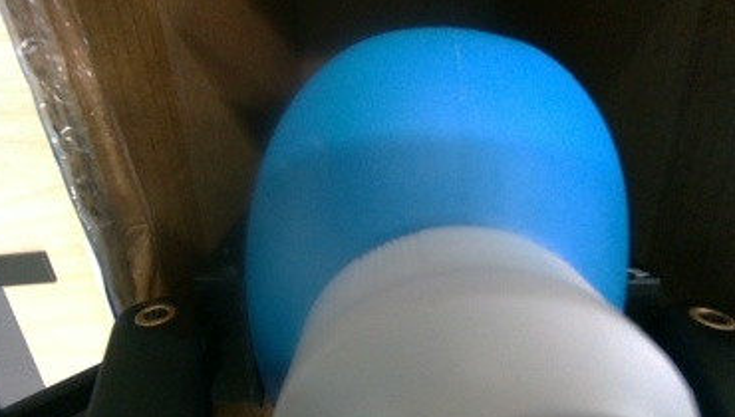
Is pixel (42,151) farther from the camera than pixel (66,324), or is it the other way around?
Pixel (66,324) sits farther back.

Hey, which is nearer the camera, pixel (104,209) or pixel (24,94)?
Pixel (104,209).

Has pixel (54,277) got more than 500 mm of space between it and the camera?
No.

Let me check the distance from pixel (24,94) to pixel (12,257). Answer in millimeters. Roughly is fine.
I'd say 106 mm.

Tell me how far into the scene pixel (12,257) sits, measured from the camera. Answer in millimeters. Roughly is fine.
Pixel (12,257) sits about 266 mm away.

